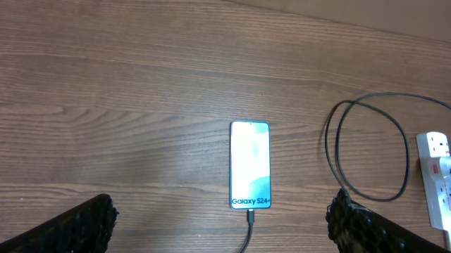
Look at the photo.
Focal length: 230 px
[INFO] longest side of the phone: 15.5 cm
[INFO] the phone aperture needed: 7.4 cm
